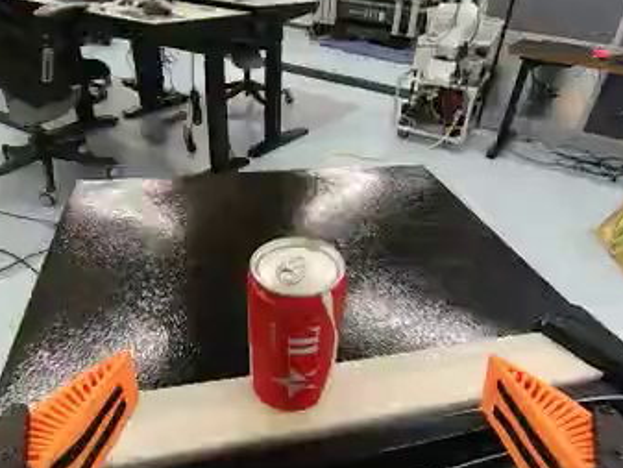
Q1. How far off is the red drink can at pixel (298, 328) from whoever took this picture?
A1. about 24.1 cm

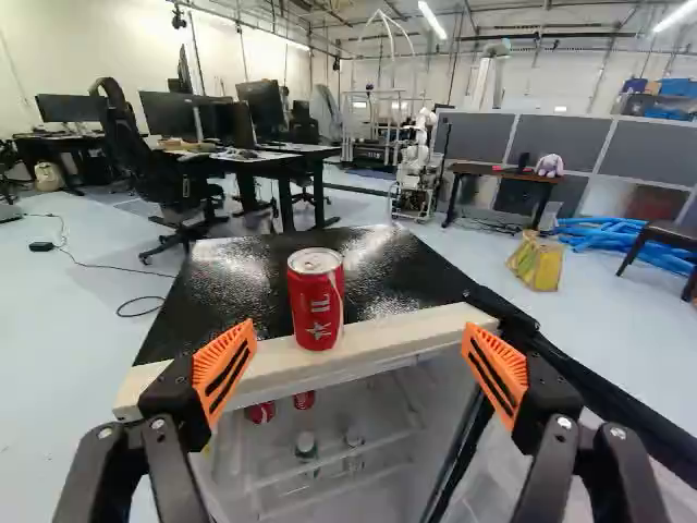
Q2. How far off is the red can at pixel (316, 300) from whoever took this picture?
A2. about 25.3 cm

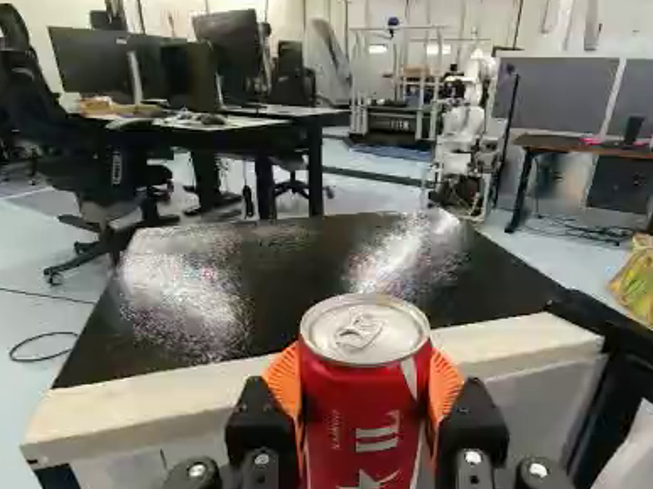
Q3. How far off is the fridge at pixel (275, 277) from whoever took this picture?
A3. about 44.9 cm

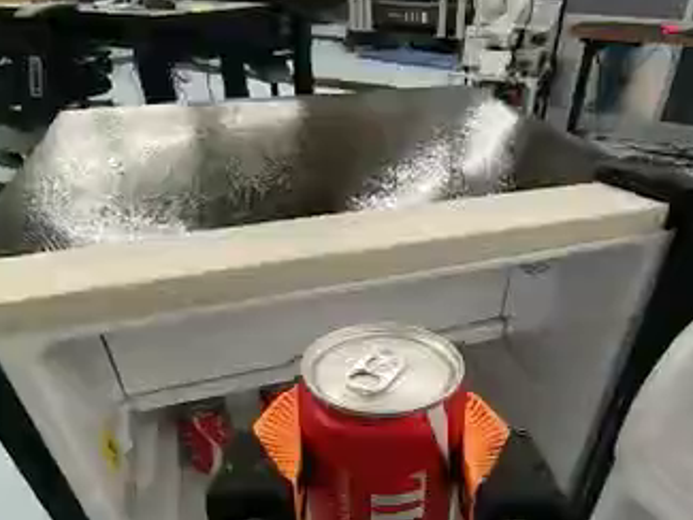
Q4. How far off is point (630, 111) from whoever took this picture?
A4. about 315.6 cm

